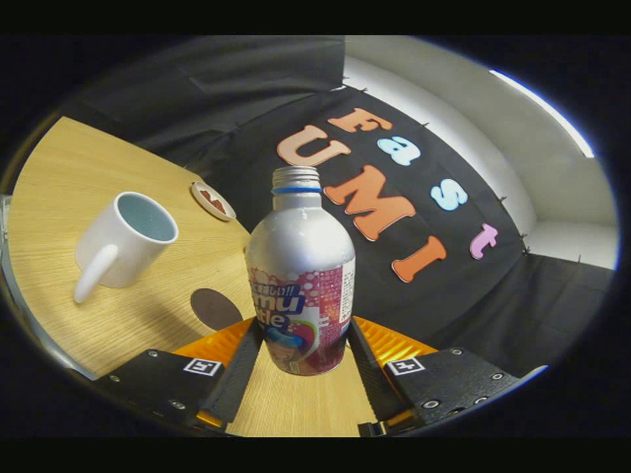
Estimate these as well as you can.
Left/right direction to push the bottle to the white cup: left.
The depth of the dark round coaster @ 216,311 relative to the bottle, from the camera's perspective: farther.
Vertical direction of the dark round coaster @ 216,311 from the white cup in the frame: down
